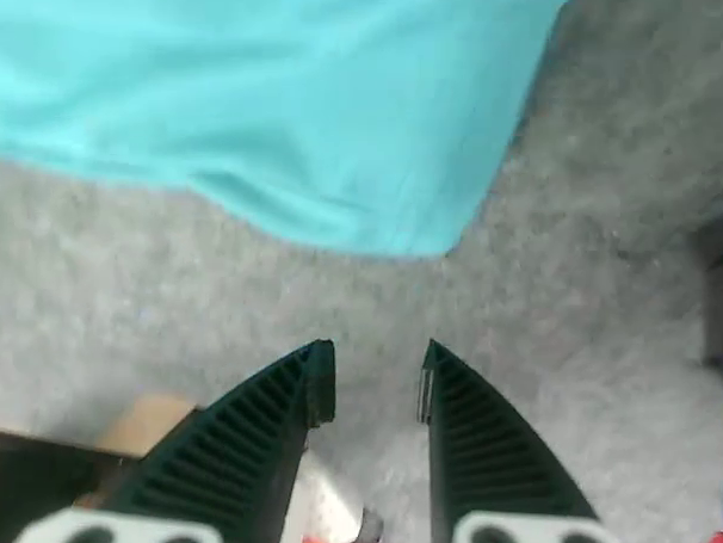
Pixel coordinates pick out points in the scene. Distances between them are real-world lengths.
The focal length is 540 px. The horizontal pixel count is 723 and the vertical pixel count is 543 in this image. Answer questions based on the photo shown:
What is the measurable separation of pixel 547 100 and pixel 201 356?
0.528 feet

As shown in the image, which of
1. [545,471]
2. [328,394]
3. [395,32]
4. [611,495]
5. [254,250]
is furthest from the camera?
[611,495]

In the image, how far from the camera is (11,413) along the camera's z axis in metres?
0.265

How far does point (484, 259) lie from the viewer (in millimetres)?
181

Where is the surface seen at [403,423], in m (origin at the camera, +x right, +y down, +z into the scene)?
(0.018, 0.066, 0.233)

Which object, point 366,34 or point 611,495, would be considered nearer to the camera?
point 366,34

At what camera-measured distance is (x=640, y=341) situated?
0.194 meters

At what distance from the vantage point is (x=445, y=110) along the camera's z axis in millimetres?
154

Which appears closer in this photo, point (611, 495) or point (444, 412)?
point (444, 412)

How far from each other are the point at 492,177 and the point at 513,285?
43 millimetres

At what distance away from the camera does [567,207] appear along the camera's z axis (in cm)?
16.7

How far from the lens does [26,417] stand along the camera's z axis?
0.874ft

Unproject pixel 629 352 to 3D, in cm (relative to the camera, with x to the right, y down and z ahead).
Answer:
(9.9, 3.0, 19.8)

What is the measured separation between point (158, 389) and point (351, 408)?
0.086m

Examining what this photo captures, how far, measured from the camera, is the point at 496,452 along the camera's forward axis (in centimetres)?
9.3

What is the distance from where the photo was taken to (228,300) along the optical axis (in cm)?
20.3

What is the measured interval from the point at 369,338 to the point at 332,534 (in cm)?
13.3

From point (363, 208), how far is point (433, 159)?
28mm

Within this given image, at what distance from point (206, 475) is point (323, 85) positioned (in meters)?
0.109

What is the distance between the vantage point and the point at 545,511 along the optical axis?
8.0 centimetres

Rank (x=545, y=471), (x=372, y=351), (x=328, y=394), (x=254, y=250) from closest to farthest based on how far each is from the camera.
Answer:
(x=545, y=471), (x=328, y=394), (x=254, y=250), (x=372, y=351)

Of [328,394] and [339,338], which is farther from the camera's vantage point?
[339,338]

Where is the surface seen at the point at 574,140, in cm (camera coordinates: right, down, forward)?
(6.1, -3.8, 15.4)
